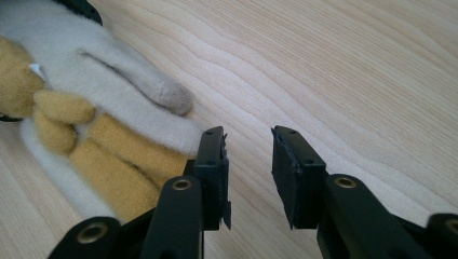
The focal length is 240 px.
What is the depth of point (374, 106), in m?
0.16
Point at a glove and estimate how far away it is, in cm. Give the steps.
Pixel: (94, 69)
Endpoints: (34, 154), (124, 44)
Apparent size = √((124 − 34)² + (154 − 44)²) = 142 px
Real size ≈ 8.4 cm
Distance = focal length × real size ÷ apparent size = 240 × 8.4 ÷ 142 = 14.2 cm
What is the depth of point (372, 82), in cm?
16.2
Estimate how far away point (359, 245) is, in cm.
4.9
